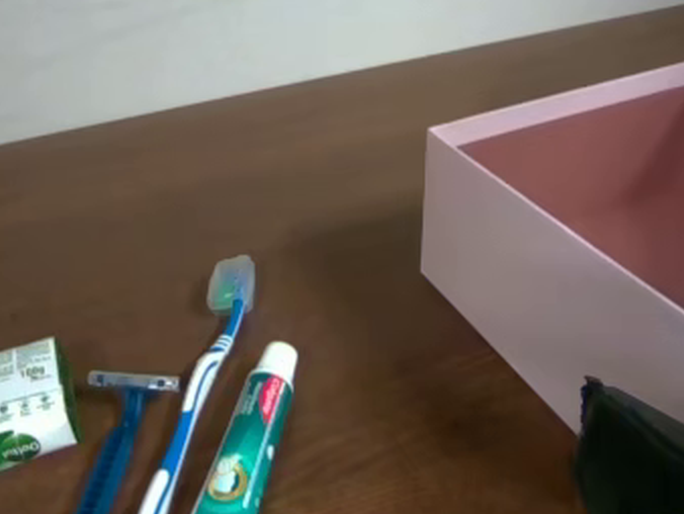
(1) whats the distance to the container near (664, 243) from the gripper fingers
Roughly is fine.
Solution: 37 cm
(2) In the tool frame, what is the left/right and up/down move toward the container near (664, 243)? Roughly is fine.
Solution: right 24 cm and down 12 cm
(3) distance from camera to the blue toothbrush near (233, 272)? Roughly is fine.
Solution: 38 cm
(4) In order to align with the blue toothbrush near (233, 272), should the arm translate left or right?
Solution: left
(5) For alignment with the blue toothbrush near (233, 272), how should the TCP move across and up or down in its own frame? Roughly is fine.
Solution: left 2 cm and down 13 cm
